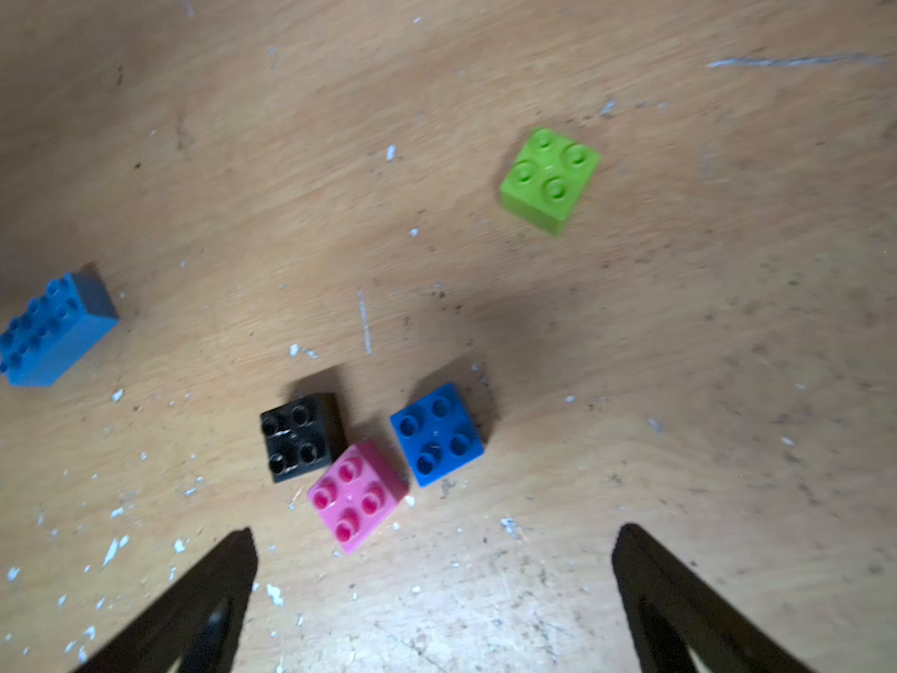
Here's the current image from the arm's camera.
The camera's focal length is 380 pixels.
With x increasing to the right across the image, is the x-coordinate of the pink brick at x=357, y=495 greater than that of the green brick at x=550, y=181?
no
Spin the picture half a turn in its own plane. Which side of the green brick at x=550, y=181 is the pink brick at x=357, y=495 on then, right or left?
right
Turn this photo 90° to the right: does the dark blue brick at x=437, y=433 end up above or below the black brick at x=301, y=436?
below
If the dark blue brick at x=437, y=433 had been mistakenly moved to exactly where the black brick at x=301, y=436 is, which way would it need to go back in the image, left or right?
right
